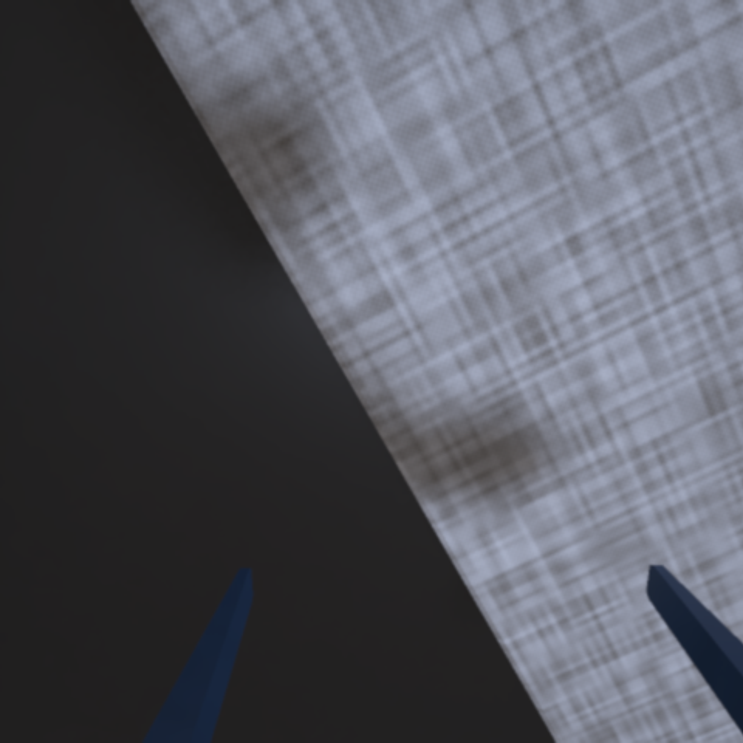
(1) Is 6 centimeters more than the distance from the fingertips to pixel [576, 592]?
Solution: No.
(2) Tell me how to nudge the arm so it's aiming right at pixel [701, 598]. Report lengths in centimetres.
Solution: Right by 9.9 centimeters; down by 5.2 centimeters.
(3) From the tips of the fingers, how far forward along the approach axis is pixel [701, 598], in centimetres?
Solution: Approximately 6.1 centimeters.
